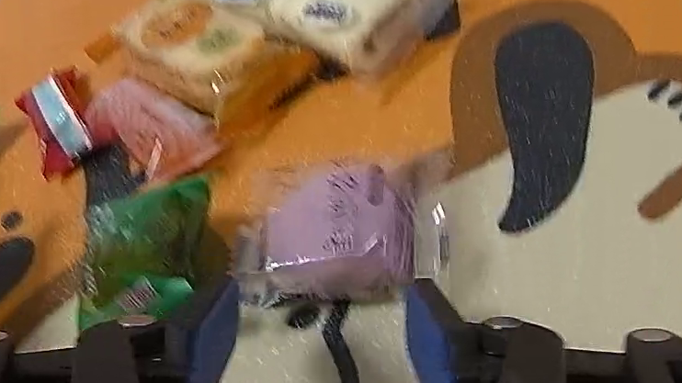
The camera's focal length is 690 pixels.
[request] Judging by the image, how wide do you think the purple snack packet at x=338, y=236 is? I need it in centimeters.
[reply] 4 centimeters
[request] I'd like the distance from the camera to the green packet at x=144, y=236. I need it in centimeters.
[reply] 19 centimeters
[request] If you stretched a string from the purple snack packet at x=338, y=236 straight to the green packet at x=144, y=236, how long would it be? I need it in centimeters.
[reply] 6 centimeters
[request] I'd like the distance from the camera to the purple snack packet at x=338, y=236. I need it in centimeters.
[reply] 18 centimeters
